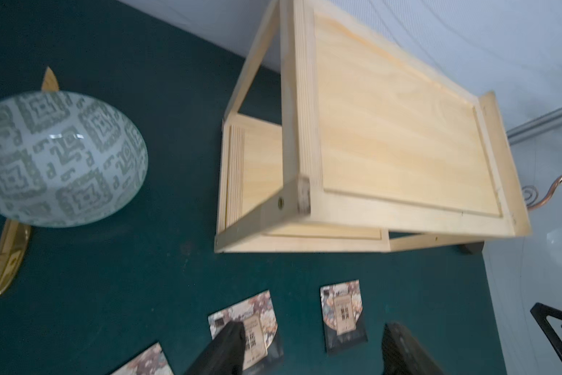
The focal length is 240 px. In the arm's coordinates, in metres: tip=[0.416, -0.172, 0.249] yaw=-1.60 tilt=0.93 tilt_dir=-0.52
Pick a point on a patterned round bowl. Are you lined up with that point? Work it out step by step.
Patterned round bowl: pixel (54, 158)
Where the gripper would land if lowered straight down: (208, 302)
Gap right in the image ≈ -0.161 m
Gap up in the image ≈ 0.131 m
Image right, in the arm's axes = (cos(yaw), sin(yaw)) = (cos(-1.60), sin(-1.60)) = (-0.029, -1.000)
Image up, in the arm's axes = (-sin(yaw), cos(yaw)) = (1.000, -0.029)
Move = gap right * image right + gap up * image up = -0.161 * (-0.029, -1.000) + 0.131 * (1.000, -0.029) = (0.136, 0.157) m
New position = tip + move = (0.416, -0.172) + (0.136, 0.157) = (0.552, -0.015) m
Distance to move = sqrt(0.136^2 + 0.157^2) = 0.208 m
Lined up (within 0.02 m)? 0.208 >= 0.02, so no
